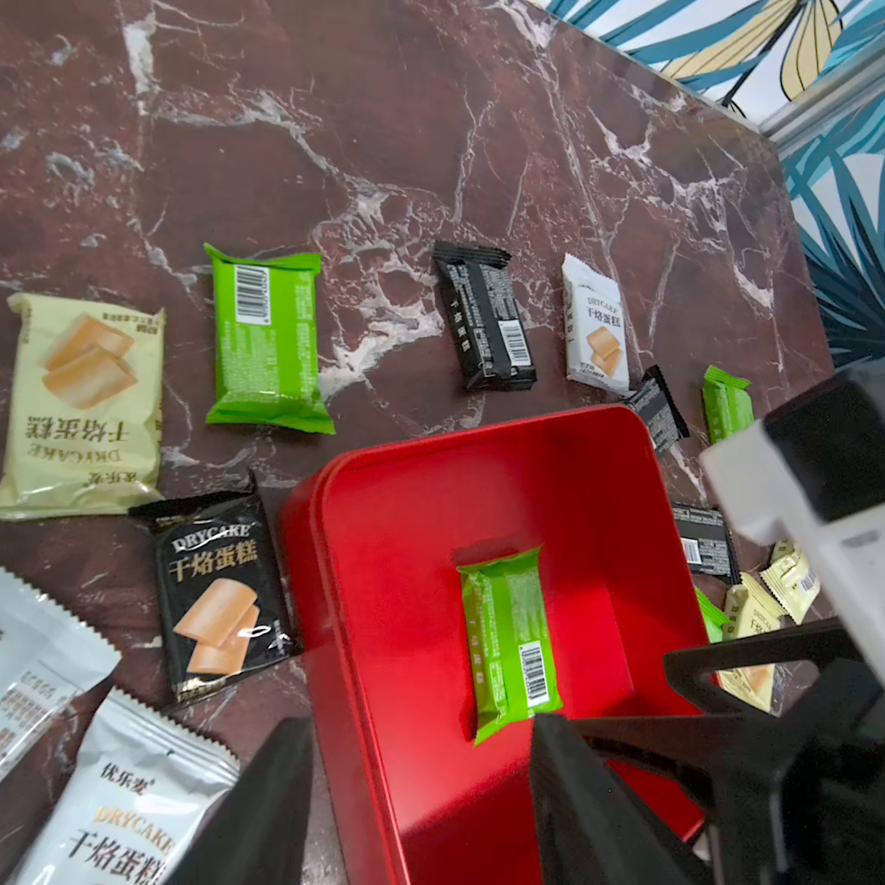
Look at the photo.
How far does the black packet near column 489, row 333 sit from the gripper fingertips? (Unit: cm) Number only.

22.3

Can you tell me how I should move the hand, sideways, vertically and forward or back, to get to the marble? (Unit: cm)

4.2 to the left, 11.0 up, 26.6 forward

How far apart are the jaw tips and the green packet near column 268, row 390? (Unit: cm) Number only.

15.6

